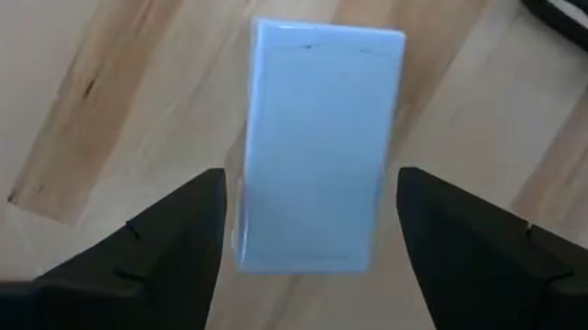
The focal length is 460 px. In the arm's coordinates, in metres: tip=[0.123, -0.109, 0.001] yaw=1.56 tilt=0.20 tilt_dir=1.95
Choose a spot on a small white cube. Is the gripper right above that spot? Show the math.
Small white cube: at (323, 65)
Going straight down, the gripper lands at: (315, 184)
Offset right in the picture ≈ 0.001 m
Offset up in the picture ≈ 0.029 m
Picture right, in the arm's axes = (cos(yaw), sin(yaw)) = (cos(1.56), sin(1.56)) = (0.011, 1.000)
Picture up, in the arm's axes = (-sin(yaw), cos(yaw)) = (-1.000, 0.011)
Move = offset right × picture right + offset up × picture up = 0.001 × (0.011, 1.000) + 0.029 × (-1.000, 0.011) = (-0.029, 0.001) m
New position = tip + move = (0.123, -0.109) + (-0.029, 0.001) = (0.094, -0.108) m
Distance to move = √((-0.029)² + 0.001²) = 0.029 m
Lined up (within 0.02 m)? 0.029 ≥ 0.02, so no
